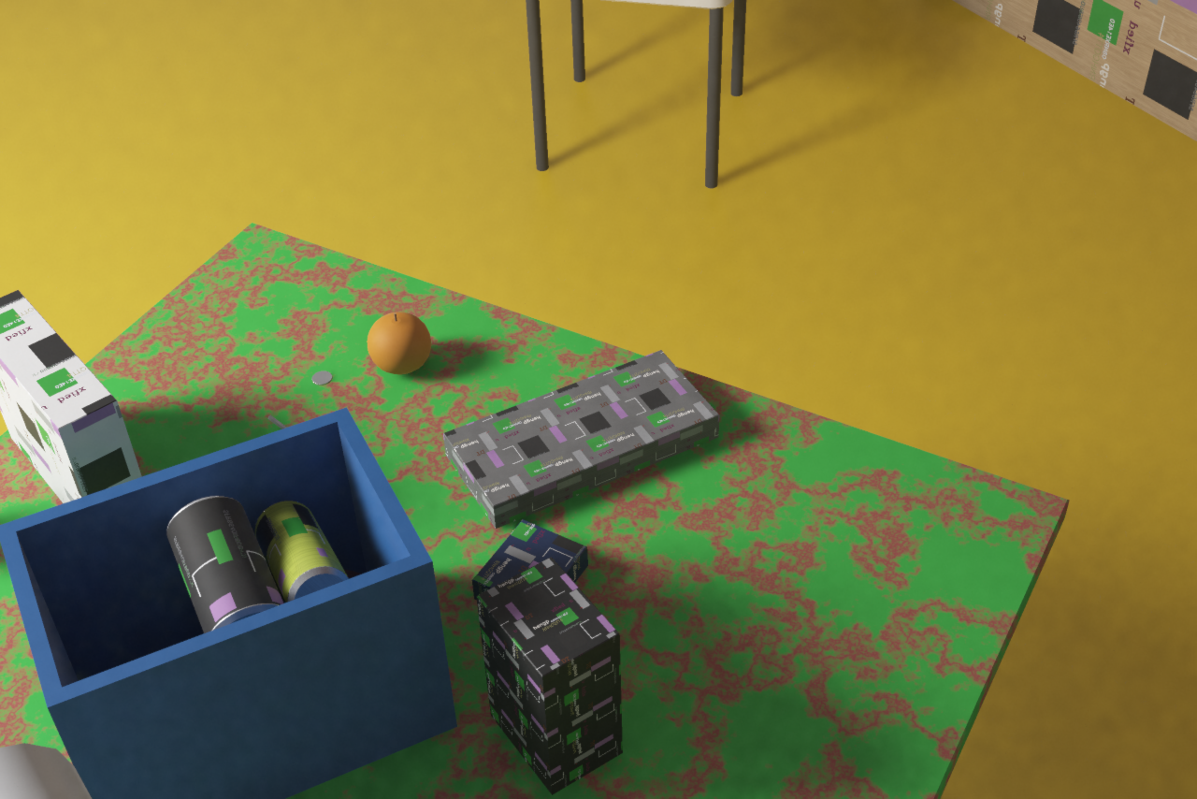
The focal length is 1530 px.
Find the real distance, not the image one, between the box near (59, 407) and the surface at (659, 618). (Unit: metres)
A straight line from the box near (59, 407) to the surface at (659, 618) would be 0.59 m long.
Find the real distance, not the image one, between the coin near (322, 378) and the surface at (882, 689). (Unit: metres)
A straight line from the coin near (322, 378) to the surface at (882, 689) would be 0.70 m long.
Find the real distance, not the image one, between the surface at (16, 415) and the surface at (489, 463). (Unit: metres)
A straight line from the surface at (16, 415) to the surface at (489, 463) would be 0.48 m long.
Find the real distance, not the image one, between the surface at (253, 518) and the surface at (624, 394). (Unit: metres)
A straight line from the surface at (253, 518) to the surface at (624, 394) would be 0.44 m long.
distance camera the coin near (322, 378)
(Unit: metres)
The estimated depth of the coin near (322, 378) from the camera is 1.69 m.
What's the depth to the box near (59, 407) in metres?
The camera sees the box near (59, 407) at a depth of 1.41 m.
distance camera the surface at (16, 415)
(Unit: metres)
Looking through the camera, the surface at (16, 415) is about 1.54 m away.
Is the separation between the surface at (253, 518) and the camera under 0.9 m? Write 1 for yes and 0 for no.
0
